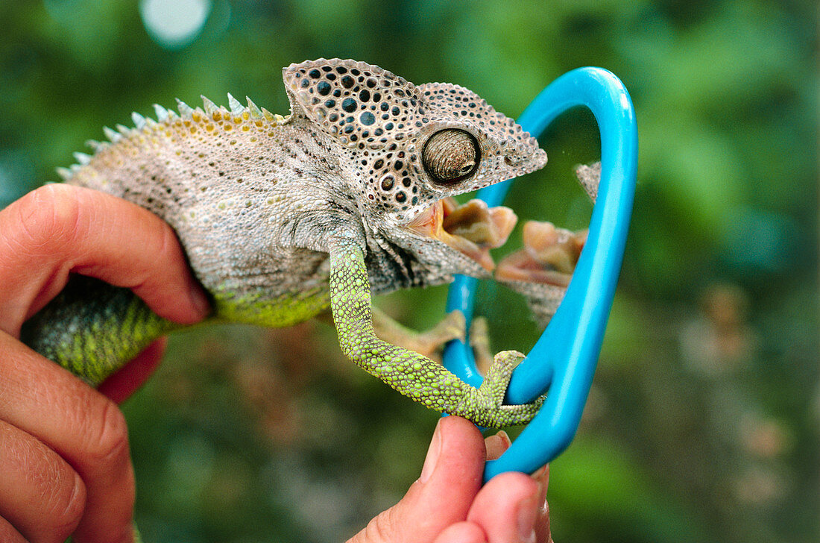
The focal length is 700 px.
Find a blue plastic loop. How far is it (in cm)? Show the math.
Pixel: (585, 287)
Endpoints: (526, 471), (605, 71)
Size in the image = sqrt((605 - 526)**2 + (471 - 71)**2) = 408 px
Physical size ~ 10.0 cm
Depth = focal length * physical size / size in the image = 700 * 10.0 / 408 = 17.2 cm
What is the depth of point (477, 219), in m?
0.231
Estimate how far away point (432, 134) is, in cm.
20.9
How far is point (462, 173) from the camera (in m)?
0.212
